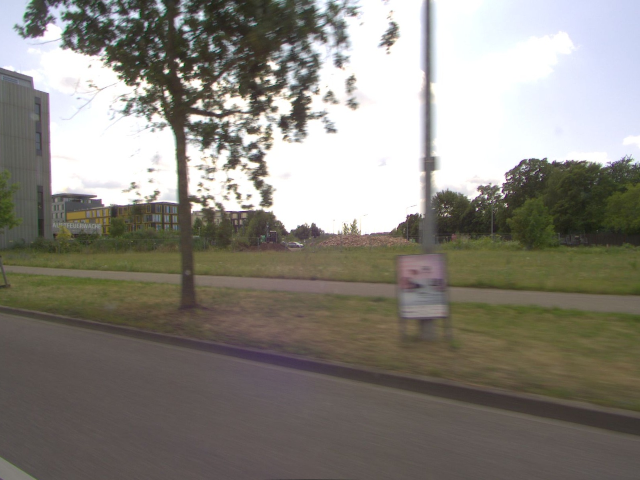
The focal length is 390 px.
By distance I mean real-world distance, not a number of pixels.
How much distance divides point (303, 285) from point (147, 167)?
18.9 feet

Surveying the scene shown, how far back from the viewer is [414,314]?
558cm

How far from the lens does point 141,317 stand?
762 centimetres

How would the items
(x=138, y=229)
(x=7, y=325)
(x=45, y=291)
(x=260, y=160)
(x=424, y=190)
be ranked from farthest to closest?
(x=138, y=229), (x=45, y=291), (x=260, y=160), (x=7, y=325), (x=424, y=190)

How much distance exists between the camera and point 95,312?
7.93 m

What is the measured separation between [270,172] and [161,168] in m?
2.93

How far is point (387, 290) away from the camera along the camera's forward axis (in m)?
11.3

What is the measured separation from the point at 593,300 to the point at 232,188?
366 inches

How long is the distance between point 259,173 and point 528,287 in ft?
26.0

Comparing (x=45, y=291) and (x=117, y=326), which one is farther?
(x=45, y=291)

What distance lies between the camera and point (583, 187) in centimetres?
5944

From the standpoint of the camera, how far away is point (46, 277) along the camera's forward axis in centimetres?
1690

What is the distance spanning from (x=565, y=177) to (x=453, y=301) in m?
62.9

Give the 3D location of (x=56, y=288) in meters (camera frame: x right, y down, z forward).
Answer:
(-9.02, 1.59, 13.16)

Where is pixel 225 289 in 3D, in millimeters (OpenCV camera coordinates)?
(-2827, 1415, 11557)

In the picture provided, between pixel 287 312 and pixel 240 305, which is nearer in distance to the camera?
pixel 287 312

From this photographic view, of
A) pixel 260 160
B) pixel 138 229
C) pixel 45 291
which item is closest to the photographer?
pixel 260 160

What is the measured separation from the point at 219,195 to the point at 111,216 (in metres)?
64.3

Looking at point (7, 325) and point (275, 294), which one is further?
point (275, 294)

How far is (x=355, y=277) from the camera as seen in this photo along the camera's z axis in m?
13.7

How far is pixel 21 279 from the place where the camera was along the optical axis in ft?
52.9

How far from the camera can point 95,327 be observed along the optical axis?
24.0 feet

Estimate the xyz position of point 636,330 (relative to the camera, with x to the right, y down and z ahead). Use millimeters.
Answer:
(5070, 1403, 6427)
